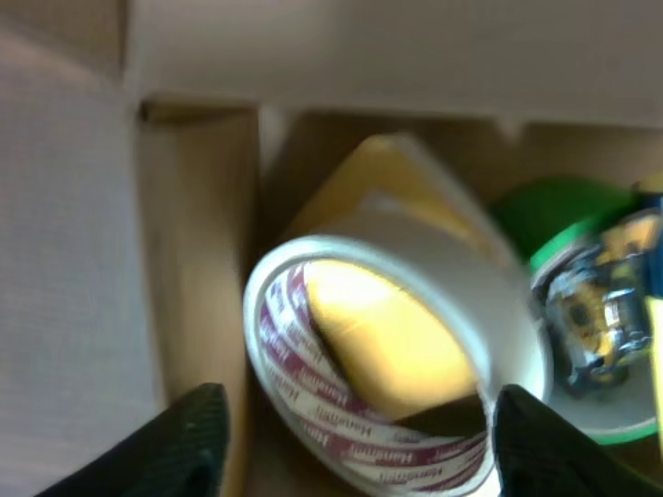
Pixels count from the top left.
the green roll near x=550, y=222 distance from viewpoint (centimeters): 13.7
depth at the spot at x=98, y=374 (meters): 0.198
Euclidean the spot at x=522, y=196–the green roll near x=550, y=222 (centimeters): 2.9
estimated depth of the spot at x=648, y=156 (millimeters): 170
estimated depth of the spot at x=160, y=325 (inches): 7.5
